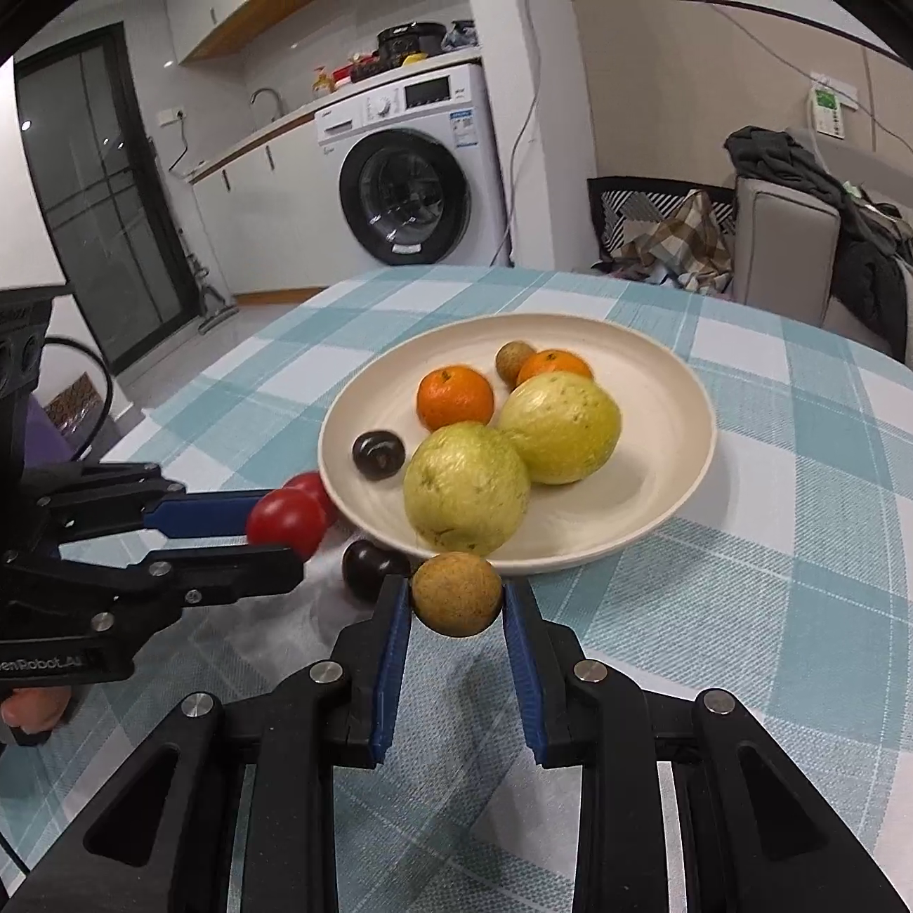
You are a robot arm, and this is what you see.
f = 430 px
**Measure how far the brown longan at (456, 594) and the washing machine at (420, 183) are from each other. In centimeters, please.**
148.4 centimeters.

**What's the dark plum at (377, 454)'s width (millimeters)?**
25 millimeters.

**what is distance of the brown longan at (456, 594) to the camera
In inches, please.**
4.4 inches.

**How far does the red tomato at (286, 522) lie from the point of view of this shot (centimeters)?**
14.2 centimeters.

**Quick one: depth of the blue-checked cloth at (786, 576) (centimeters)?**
13.5 centimeters.

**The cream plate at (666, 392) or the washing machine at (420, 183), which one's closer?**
The cream plate.

